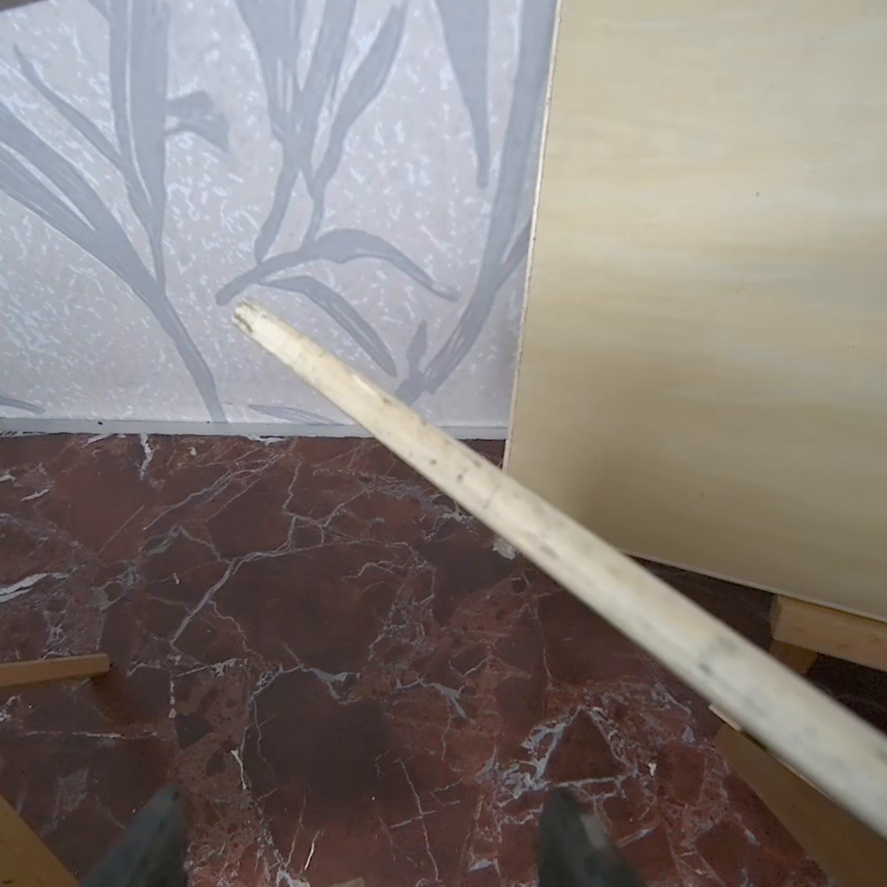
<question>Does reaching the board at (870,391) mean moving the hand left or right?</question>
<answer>right</answer>
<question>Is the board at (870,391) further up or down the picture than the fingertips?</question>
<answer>up</answer>
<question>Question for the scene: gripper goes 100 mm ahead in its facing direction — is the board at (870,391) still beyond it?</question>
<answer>yes</answer>
